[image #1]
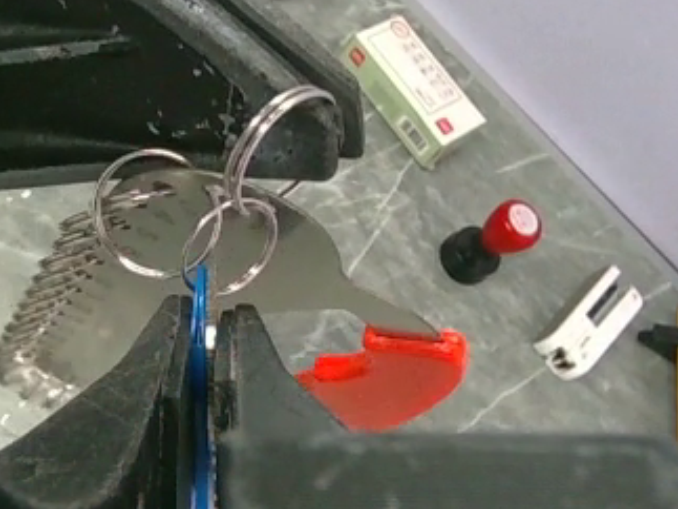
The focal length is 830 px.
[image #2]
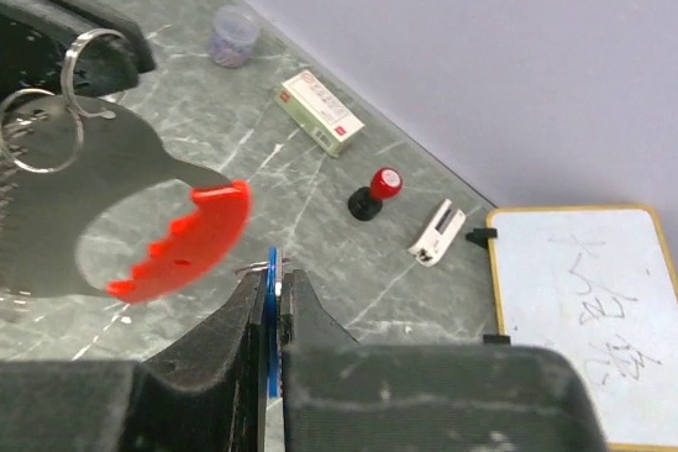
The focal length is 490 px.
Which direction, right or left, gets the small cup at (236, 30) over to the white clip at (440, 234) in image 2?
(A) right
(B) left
A
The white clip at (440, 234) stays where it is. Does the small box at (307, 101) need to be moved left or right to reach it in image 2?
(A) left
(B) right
B
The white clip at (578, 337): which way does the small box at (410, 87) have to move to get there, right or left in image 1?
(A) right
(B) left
A
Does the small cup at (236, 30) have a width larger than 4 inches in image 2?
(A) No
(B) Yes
A
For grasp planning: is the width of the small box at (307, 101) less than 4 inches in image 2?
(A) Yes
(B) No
A
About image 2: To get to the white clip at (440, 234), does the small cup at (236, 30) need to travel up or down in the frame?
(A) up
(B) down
B
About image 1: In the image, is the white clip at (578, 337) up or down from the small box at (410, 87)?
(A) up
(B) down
B
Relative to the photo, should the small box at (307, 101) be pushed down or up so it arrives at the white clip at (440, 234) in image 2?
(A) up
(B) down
B
